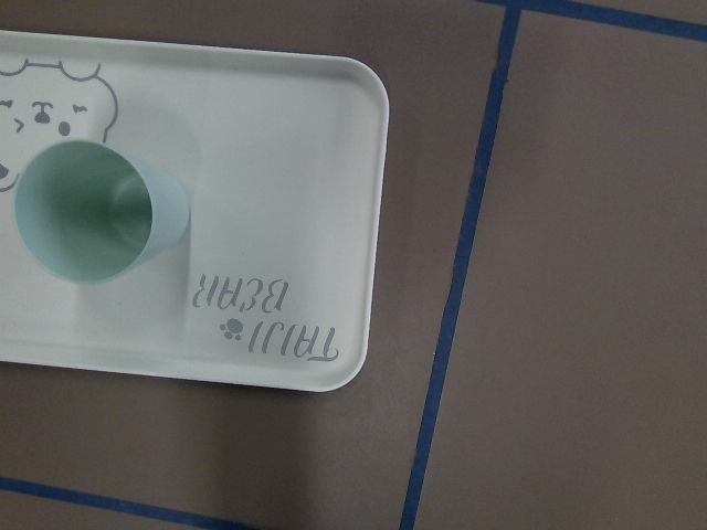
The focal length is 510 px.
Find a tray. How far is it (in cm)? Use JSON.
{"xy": [271, 137], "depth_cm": 34.3}
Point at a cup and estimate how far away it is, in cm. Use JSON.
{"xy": [96, 210], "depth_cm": 33.4}
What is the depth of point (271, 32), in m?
0.336
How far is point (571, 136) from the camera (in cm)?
34.0
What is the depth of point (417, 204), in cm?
34.7
